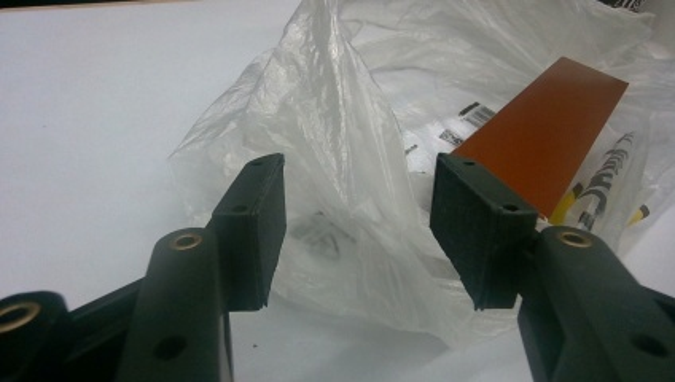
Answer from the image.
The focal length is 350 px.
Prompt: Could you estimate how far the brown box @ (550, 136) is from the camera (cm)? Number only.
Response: 17.8

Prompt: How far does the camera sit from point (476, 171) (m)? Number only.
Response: 0.093

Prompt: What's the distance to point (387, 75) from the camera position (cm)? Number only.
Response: 30.9

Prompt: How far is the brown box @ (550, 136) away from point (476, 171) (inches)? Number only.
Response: 4.5

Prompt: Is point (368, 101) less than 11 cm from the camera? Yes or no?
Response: no

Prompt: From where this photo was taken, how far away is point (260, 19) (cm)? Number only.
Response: 36.5

